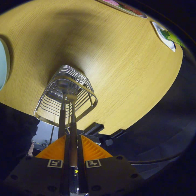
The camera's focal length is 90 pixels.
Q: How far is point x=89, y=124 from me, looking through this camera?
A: Depth: 33.1 centimeters.
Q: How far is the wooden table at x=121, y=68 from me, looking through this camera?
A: Depth: 20.9 centimeters.
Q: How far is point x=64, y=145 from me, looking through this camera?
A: Depth: 9.2 centimeters.
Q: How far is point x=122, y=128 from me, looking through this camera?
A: Depth: 41.1 centimeters.
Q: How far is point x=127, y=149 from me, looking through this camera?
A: Depth: 60.0 centimeters.
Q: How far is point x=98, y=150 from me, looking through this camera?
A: Depth: 8.8 centimeters.
